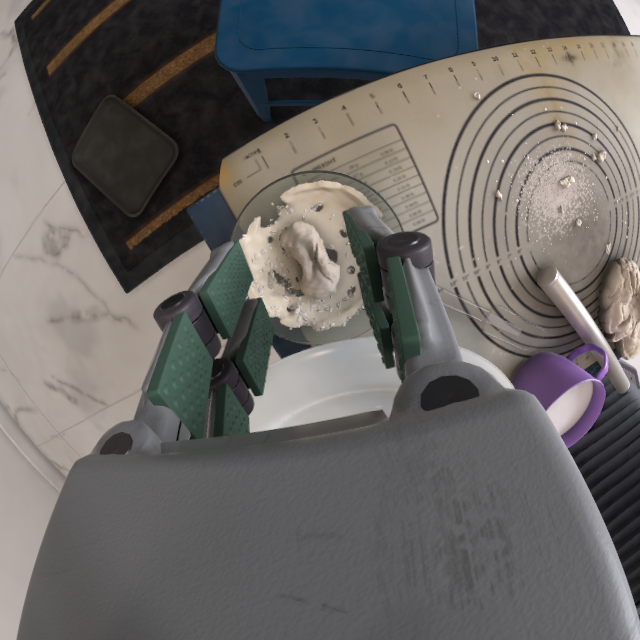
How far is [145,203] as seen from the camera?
0.606m

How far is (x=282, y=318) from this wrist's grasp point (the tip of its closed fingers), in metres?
0.137

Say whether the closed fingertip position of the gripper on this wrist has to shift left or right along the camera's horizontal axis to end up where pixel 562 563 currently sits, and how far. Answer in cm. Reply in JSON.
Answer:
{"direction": "right", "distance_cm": 2.8}

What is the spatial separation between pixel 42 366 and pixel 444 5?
56.83 inches

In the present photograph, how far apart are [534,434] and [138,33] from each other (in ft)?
3.067

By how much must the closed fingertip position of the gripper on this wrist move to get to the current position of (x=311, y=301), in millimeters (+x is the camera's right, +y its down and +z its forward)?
(-1, -5, 137)

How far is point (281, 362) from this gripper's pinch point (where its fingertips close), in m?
0.083

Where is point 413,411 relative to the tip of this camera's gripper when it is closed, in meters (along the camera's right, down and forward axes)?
(0.018, 0.023, -0.090)

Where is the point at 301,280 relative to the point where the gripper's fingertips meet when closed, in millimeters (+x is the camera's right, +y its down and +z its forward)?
(-9, -21, 128)

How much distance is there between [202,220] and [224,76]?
0.519m

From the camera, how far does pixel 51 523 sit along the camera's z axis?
0.030 meters

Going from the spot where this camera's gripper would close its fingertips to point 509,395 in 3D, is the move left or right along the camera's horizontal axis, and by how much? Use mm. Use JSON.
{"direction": "right", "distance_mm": 30}

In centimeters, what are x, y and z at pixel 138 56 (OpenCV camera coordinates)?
(-42.9, -62.3, 46.8)

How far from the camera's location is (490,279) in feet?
0.862

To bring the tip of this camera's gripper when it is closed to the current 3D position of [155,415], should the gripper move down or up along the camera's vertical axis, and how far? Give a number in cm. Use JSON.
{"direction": "down", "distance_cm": 3.1}

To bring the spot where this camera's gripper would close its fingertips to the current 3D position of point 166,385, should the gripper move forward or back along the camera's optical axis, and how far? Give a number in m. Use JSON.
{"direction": "back", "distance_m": 0.067}

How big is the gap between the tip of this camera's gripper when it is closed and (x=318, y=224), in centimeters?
12.9

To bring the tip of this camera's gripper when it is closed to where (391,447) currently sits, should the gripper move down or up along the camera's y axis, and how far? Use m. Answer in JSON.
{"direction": "down", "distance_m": 0.026}

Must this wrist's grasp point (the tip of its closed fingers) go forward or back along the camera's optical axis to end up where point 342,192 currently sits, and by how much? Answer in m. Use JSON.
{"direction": "forward", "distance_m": 0.093}

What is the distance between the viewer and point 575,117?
0.623 ft
